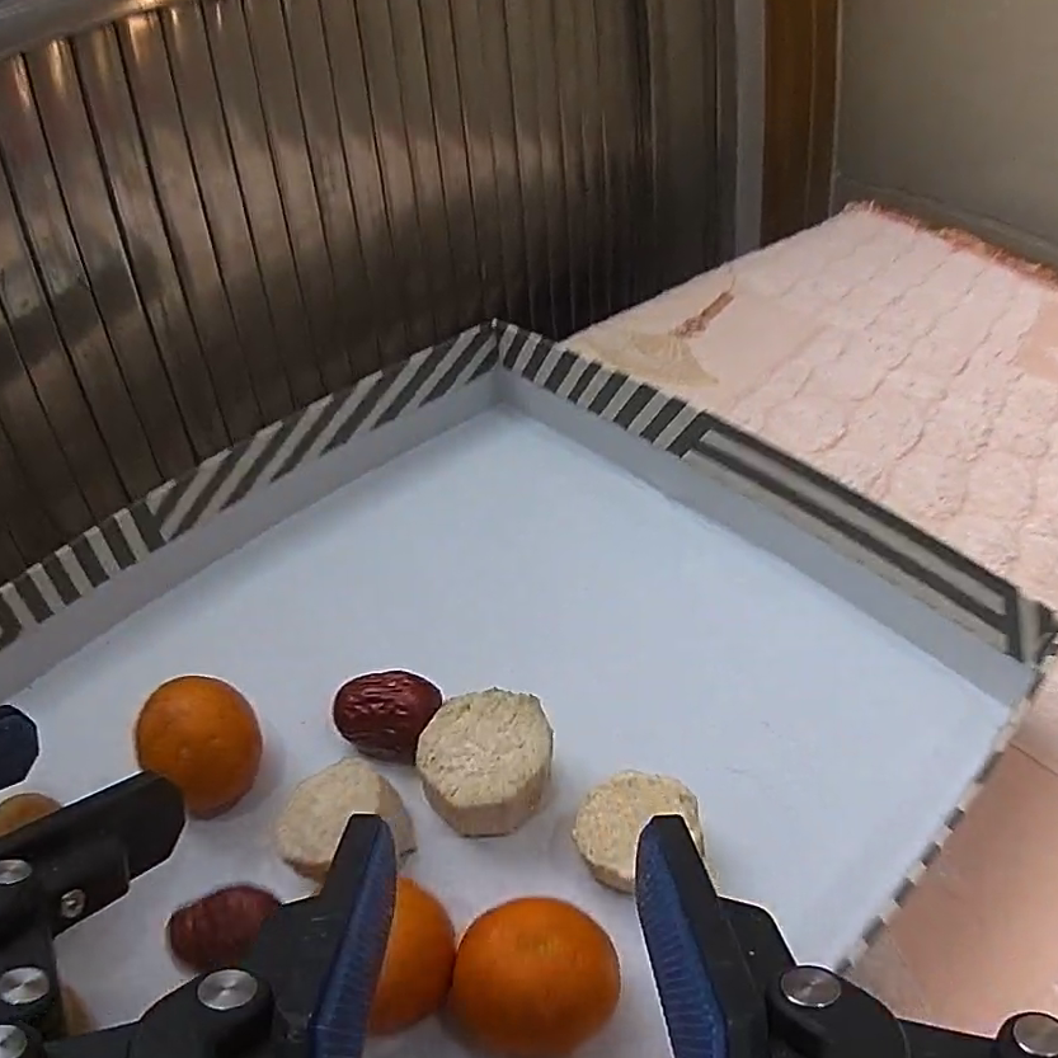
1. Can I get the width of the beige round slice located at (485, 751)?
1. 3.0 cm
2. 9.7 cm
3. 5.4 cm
1
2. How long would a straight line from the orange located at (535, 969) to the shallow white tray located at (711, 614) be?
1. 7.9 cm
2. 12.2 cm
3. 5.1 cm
2
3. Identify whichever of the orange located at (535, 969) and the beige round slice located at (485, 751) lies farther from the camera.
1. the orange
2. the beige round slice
2
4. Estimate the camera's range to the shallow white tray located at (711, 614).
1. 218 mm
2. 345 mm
1
